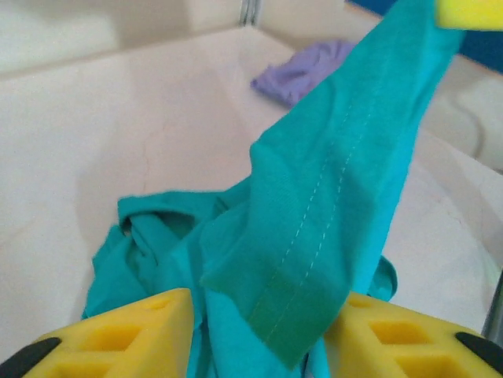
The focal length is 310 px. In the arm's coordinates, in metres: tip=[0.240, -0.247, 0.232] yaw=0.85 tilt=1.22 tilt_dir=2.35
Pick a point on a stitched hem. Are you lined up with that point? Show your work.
Stitched hem: pixel (330, 213)
Going straight down, the gripper lands at: (257, 303)
Error right in the image ≈ 0.013 m
Error up in the image ≈ 0.010 m
Image right, in the arm's axes = (cos(yaw), sin(yaw)) = (cos(0.85), sin(0.85)) = (0.660, 0.751)
Image up, in the arm's axes = (-sin(yaw), cos(yaw)) = (-0.751, 0.660)
Move = error right * image right + error up * image up = 0.013 * (0.660, 0.751) + 0.010 * (-0.751, 0.660) = (0.001, 0.016) m
New position = tip + move = (0.240, -0.247) + (0.001, 0.016) = (0.241, -0.231) m
Length of the move = sqrt(0.001^2 + 0.016^2) = 0.016 m
Lined up (within 0.02 m)? 0.016 < 0.02, so yes
